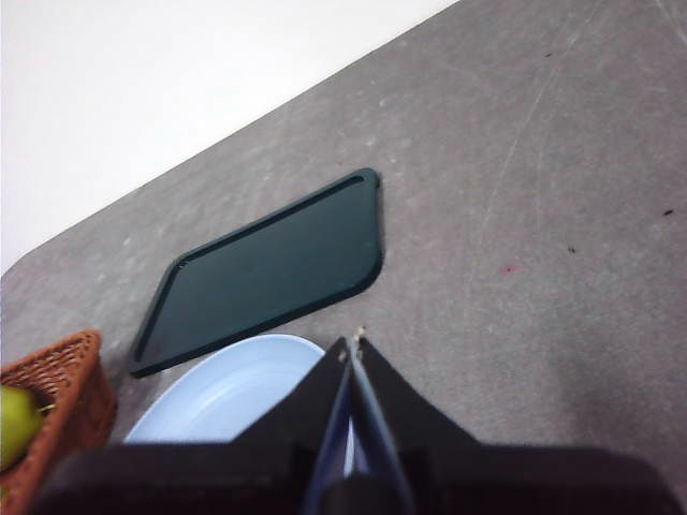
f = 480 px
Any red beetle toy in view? No
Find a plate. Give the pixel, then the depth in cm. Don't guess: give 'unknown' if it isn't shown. (231, 394), 35.7 centimetres
